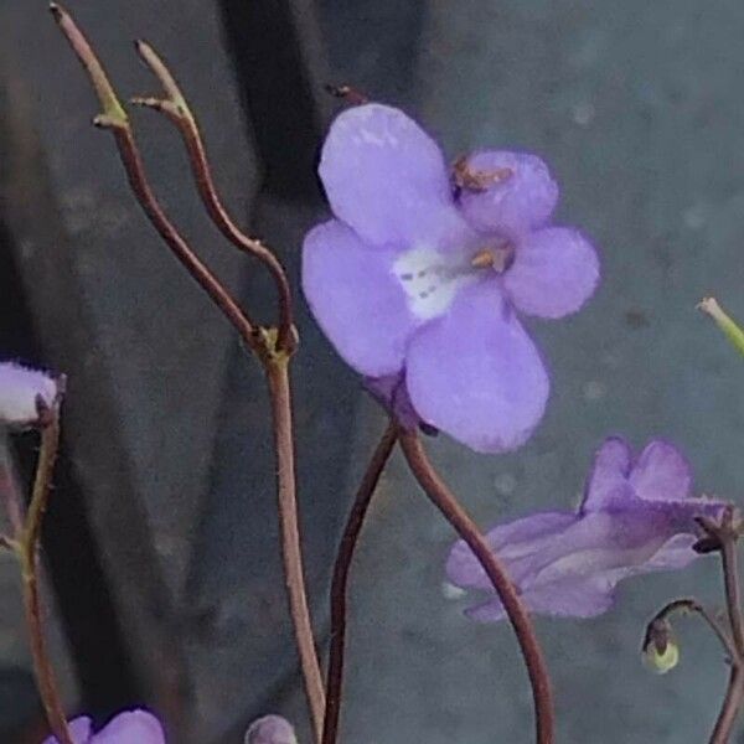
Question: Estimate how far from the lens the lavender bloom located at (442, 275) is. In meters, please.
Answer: 0.219 meters

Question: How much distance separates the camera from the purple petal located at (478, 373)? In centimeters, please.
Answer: 20.9 centimeters

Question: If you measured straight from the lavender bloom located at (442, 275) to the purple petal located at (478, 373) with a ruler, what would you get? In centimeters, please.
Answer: 1.3 centimeters

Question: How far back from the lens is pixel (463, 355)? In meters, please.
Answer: 0.210 meters

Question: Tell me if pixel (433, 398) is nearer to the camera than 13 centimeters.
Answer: No

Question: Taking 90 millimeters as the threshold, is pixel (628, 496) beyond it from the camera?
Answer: Yes

